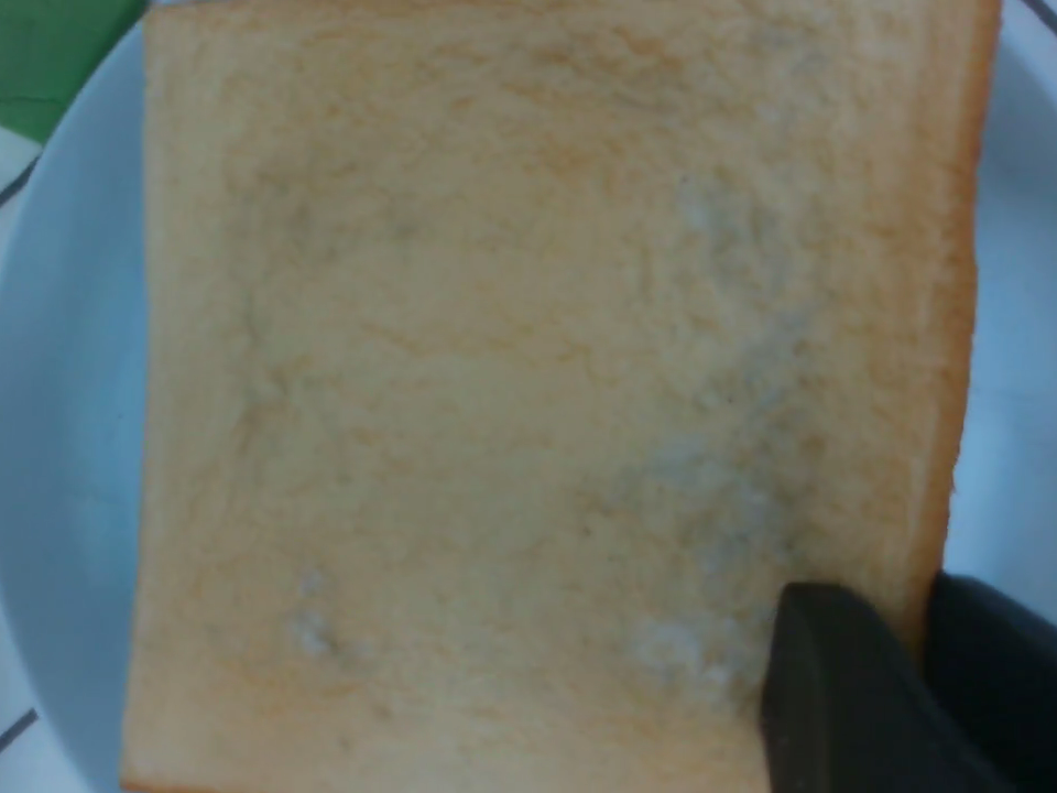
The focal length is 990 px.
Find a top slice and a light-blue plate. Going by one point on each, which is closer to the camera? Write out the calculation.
Top slice: at (499, 384), depth: about 11.5 cm
Light-blue plate: at (1050, 330), depth: about 16.4 cm
Compare the depths: 11.5 < 16.4
Closer: top slice
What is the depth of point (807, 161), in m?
0.108
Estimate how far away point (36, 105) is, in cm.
18.2
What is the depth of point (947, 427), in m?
0.112
